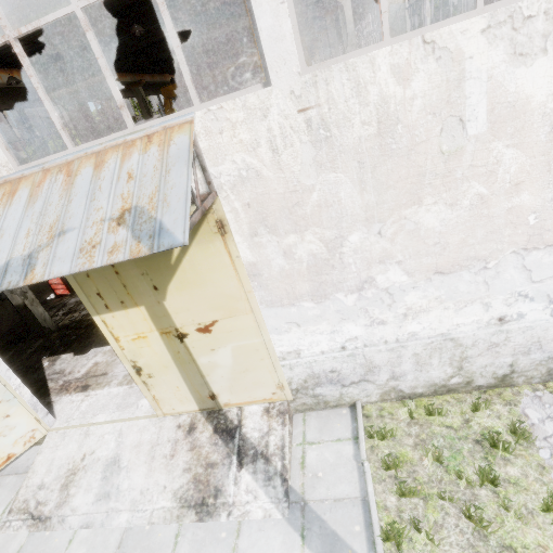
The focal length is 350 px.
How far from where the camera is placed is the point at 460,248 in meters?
4.79

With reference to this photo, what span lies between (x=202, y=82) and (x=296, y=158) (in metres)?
21.3

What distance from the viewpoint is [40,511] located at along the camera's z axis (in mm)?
6161

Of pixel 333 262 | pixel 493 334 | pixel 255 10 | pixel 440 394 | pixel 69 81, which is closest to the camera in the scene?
pixel 255 10

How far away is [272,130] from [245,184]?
736 millimetres

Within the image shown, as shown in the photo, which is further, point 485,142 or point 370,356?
point 370,356

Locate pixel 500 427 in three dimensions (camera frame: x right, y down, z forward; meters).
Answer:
(3.50, 2.38, 5.32)

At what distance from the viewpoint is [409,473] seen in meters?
5.08

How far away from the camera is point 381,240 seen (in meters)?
4.82

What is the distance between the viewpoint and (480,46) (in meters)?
3.75

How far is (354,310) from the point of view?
17.7 feet

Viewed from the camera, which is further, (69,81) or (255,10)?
(69,81)

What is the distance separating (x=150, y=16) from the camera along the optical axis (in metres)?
18.0

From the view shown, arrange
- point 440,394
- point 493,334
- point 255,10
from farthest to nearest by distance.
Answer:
point 440,394 > point 493,334 > point 255,10

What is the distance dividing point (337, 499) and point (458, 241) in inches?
162

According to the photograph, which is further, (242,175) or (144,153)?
(242,175)

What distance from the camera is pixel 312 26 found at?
39.5 meters

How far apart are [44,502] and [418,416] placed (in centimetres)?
708

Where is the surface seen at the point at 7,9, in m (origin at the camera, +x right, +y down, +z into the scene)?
(-8.93, -8.80, 11.97)

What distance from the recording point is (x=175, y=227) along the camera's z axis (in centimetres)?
339

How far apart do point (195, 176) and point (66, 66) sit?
75.8 feet

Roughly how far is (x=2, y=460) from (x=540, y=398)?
33.5ft

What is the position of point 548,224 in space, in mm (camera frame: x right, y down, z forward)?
(3495, -648, 4553)
